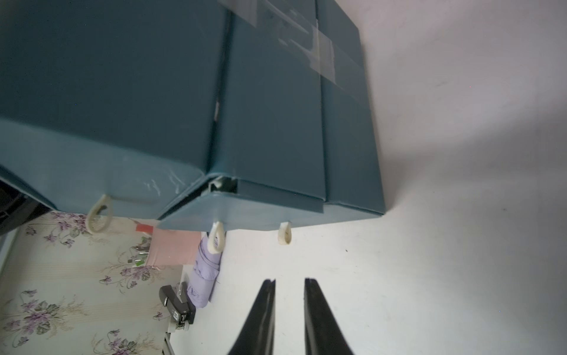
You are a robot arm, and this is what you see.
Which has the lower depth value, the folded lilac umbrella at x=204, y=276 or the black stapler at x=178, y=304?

the folded lilac umbrella

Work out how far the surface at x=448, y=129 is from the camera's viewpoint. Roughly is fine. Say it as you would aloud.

fourteen centimetres

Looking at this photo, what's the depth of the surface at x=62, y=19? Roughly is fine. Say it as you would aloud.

six centimetres

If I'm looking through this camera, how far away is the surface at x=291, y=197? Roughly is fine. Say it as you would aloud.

eleven centimetres

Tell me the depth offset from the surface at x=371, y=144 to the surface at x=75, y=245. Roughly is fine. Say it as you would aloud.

thirty-six centimetres

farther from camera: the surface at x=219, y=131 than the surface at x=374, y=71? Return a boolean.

false

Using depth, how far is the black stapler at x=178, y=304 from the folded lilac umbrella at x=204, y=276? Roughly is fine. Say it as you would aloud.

sixteen centimetres

